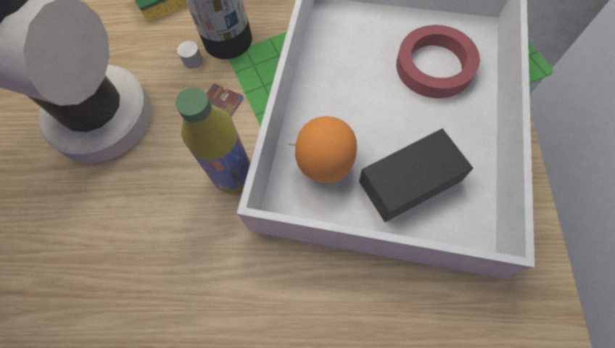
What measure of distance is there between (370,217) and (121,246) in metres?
0.309

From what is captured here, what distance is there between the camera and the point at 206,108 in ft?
1.148

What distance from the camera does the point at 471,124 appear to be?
517mm

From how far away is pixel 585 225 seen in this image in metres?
0.860

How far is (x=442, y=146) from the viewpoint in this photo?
0.460 m

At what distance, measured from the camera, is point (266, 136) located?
1.470ft

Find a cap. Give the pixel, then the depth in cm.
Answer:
[190,54], 55.4 cm

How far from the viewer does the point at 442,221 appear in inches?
18.39

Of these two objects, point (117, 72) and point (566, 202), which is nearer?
point (117, 72)

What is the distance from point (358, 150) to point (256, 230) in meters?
0.169

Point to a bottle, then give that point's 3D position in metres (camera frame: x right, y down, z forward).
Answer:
(213, 141), at (-0.093, -0.033, 0.380)

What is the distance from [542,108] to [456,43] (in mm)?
627

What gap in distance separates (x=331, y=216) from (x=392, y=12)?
0.344 metres

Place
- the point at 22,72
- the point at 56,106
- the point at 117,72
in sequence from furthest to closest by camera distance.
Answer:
the point at 117,72 > the point at 56,106 > the point at 22,72

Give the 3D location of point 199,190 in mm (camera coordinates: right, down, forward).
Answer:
(-141, 21, 500)

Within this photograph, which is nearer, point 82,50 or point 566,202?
point 82,50

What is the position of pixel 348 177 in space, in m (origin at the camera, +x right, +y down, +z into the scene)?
(0.053, 0.004, 0.495)

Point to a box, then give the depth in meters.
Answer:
[414, 174], 0.448 meters

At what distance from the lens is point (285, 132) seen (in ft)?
1.720

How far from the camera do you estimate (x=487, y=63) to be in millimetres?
555
